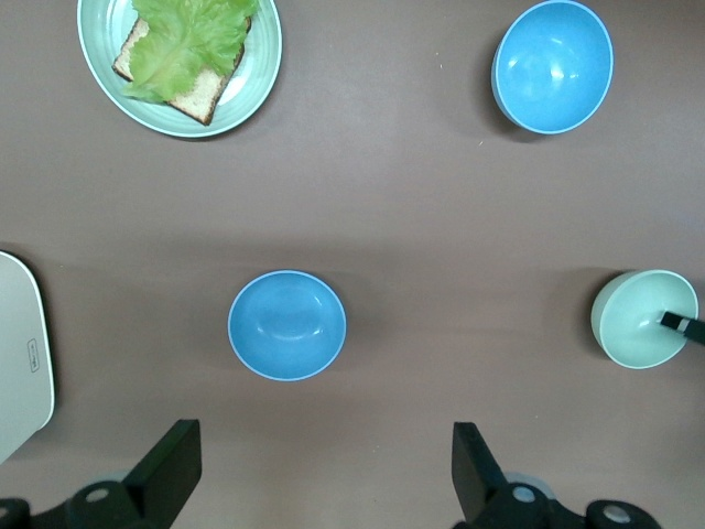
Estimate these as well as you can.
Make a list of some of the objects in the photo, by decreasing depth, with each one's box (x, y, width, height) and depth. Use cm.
1. mint green bowl: [592, 270, 106, 99]; 58.4 cm
2. blue bowl: [228, 270, 119, 111]; 53.2 cm
3. blue bowl: [491, 0, 123, 134]; 49.3 cm
4. white cutting board: [0, 251, 55, 212]; 46.8 cm
5. bread slice: [112, 18, 133, 108]; 45.5 cm
6. mint green plate: [77, 0, 205, 138]; 43.4 cm
7. green lettuce leaf: [123, 0, 135, 102]; 42.9 cm

